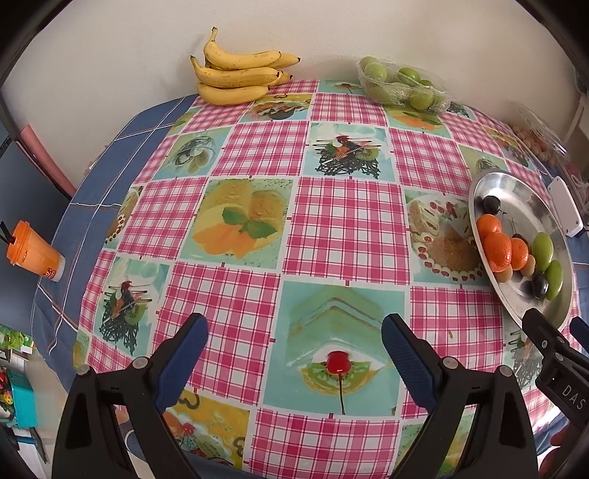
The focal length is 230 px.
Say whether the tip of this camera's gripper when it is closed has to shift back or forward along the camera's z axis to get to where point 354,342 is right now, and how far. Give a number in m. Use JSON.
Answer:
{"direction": "forward", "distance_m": 0.044}

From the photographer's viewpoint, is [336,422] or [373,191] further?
[373,191]

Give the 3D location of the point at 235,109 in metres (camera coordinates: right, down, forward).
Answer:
(-0.112, -0.278, 0.363)

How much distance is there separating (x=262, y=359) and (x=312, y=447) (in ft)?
0.301

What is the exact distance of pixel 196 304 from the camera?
0.205 meters

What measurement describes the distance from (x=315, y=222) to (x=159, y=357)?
19.2 centimetres

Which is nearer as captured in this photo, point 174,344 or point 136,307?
point 174,344

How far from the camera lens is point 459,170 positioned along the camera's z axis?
0.803ft

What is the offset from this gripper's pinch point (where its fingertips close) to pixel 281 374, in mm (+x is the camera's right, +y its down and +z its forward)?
(-10, 65, 38)

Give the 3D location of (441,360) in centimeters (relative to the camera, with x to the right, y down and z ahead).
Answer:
(5.7, 4.1, 6.6)

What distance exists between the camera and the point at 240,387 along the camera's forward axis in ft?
0.546

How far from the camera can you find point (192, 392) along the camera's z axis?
0.166 metres

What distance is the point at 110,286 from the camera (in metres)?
0.225

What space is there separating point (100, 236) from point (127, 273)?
0.401 feet

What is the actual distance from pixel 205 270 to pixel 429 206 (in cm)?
25.8

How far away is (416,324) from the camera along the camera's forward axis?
17.4 cm

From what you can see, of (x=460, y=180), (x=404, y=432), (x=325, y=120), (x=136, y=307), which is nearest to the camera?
(x=404, y=432)

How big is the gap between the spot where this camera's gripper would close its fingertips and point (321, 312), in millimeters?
66

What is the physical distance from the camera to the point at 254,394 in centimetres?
16.3

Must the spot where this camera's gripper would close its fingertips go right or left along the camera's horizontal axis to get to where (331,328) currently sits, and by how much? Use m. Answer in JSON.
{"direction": "right", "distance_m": 0.033}

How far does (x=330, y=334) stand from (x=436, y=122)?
0.389 metres

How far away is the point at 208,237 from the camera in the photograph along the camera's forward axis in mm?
238

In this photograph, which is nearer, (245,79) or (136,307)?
(136,307)

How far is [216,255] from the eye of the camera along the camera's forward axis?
22.7cm

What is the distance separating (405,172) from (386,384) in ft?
0.796

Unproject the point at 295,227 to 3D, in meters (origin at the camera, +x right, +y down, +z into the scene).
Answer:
(0.002, -0.027, 0.231)

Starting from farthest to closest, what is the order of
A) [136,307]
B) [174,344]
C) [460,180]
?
[460,180] → [136,307] → [174,344]
